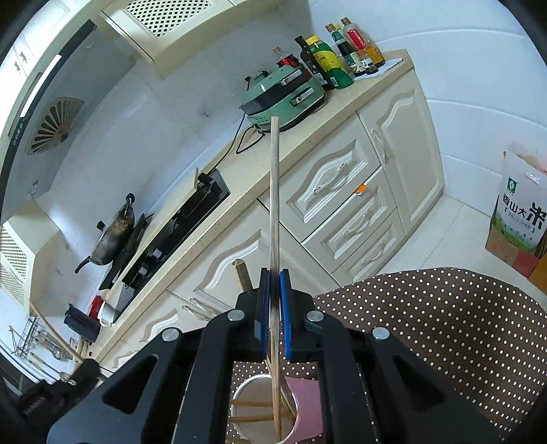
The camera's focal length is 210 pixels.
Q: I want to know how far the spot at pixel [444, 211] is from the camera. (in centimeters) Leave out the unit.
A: 87.9
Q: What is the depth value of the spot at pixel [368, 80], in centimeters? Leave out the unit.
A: 56.0
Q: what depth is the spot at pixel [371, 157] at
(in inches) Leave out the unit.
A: 24.8
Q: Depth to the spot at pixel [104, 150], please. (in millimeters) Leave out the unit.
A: 774
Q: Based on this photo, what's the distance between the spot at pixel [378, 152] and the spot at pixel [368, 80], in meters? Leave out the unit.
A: 0.269
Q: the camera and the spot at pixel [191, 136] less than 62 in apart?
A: Yes
